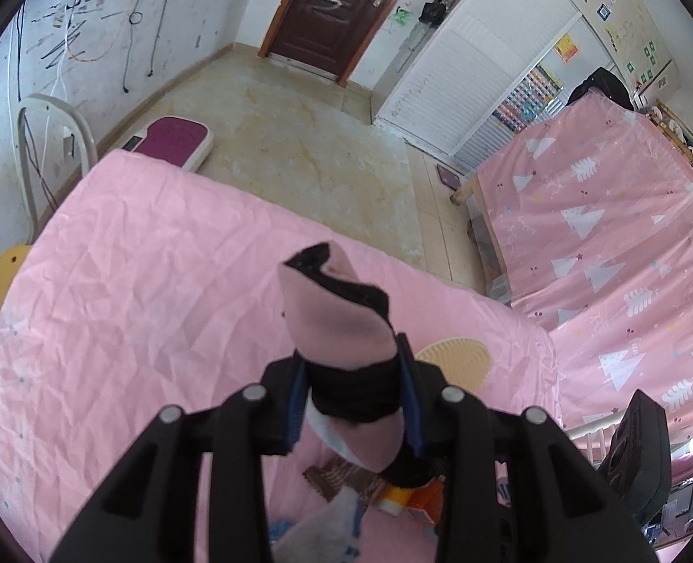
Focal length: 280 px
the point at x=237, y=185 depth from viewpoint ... 117.6 cm.
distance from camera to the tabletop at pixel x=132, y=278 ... 14.1 cm.
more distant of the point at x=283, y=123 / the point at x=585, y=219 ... The point at x=283, y=123.
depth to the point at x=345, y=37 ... 180.3 cm.
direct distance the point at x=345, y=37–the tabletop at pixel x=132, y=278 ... 271.6 cm.
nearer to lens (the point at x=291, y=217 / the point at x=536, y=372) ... The point at x=291, y=217.
